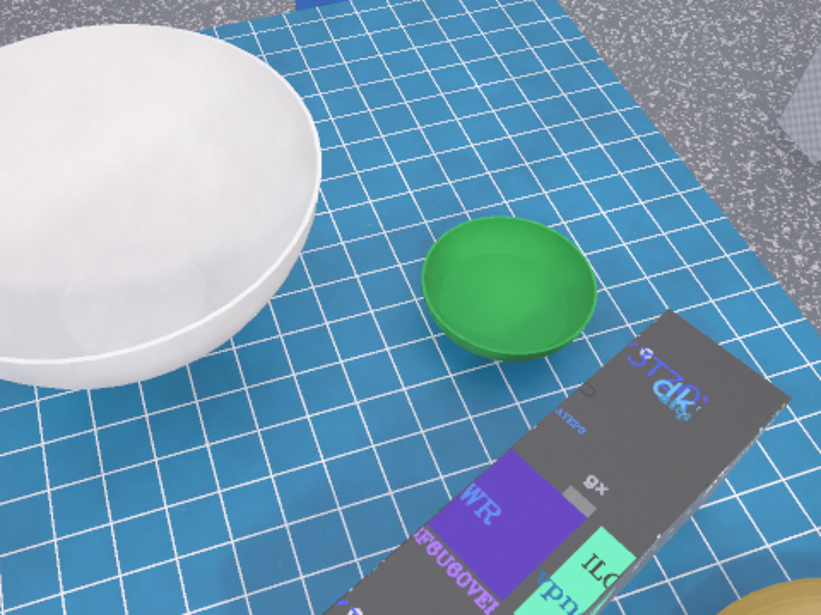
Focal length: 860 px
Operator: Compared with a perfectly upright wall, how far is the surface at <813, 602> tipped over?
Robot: Around 55°
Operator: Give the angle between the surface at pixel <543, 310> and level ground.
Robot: Around 0°
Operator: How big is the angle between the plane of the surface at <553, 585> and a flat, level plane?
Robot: Around 0°
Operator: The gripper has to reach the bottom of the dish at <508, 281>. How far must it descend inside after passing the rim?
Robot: Around 2.2 centimetres
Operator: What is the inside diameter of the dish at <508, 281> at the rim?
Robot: Around 9.8 centimetres
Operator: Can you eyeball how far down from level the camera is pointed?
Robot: Around 54°
